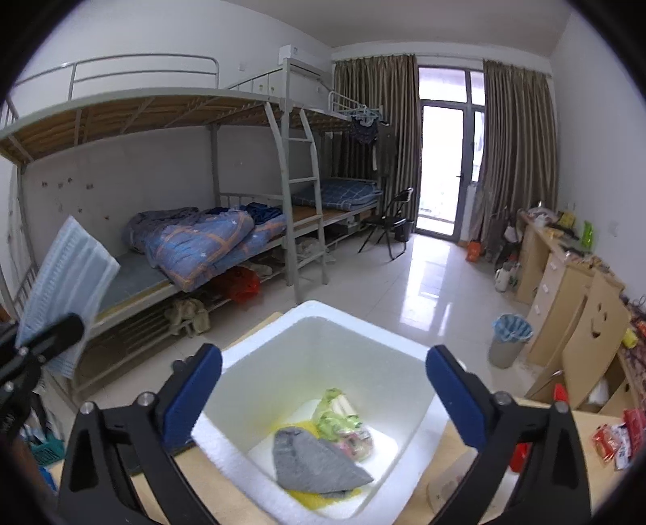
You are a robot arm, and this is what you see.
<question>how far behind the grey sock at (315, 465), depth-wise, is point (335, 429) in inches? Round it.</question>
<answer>2 inches</answer>
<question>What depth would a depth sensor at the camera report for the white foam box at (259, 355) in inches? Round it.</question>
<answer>8 inches</answer>
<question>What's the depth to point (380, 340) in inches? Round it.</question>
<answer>8 inches</answer>
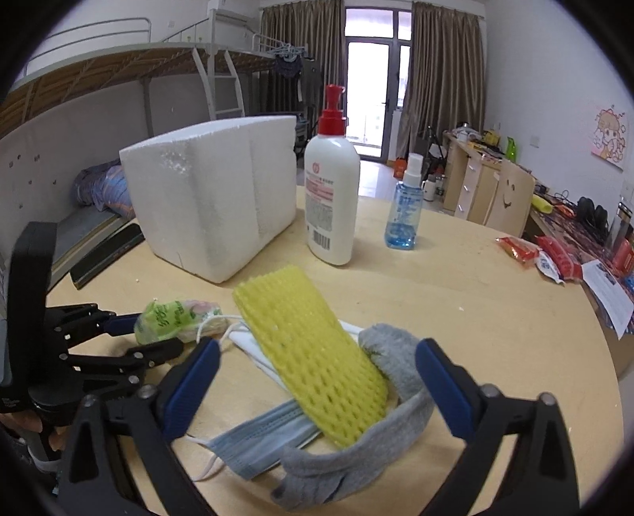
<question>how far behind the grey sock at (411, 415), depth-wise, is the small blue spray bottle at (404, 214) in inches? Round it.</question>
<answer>7 inches</answer>
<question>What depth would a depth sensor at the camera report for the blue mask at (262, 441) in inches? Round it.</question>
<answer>5 inches</answer>
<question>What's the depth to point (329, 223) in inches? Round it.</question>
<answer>10 inches</answer>
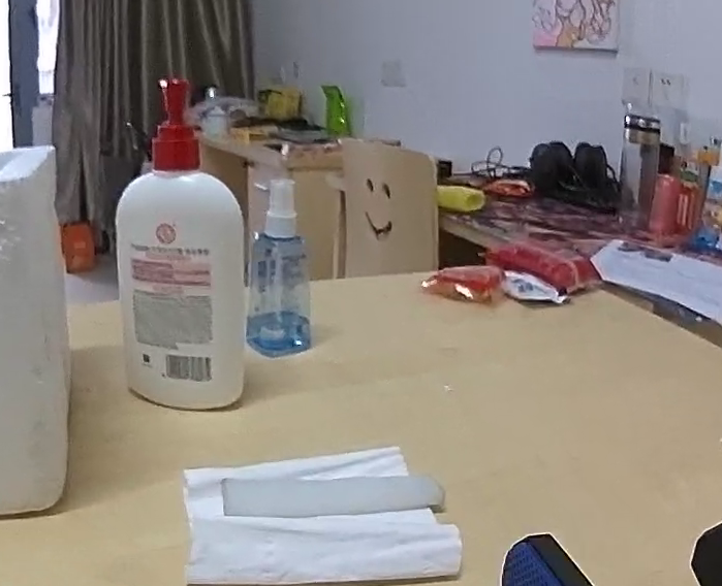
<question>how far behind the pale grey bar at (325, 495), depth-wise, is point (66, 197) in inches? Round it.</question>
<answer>119 inches</answer>
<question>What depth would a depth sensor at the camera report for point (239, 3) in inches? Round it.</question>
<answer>135 inches</answer>
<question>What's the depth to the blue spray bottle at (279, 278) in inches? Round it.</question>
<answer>18 inches</answer>
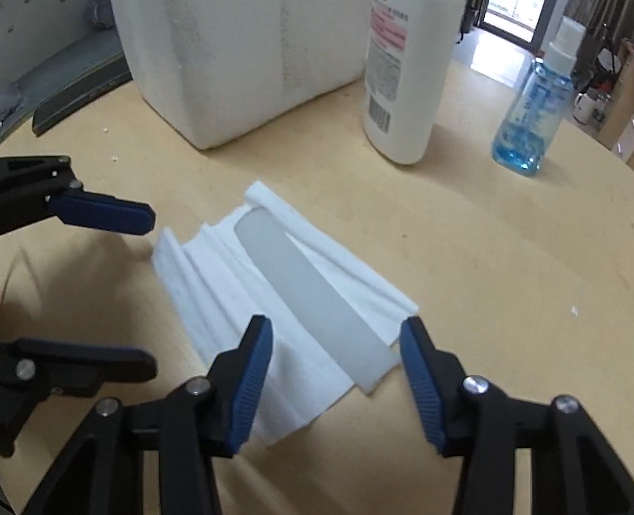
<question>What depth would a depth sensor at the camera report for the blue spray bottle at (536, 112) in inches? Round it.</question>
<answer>7 inches</answer>
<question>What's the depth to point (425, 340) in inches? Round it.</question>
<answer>4 inches</answer>
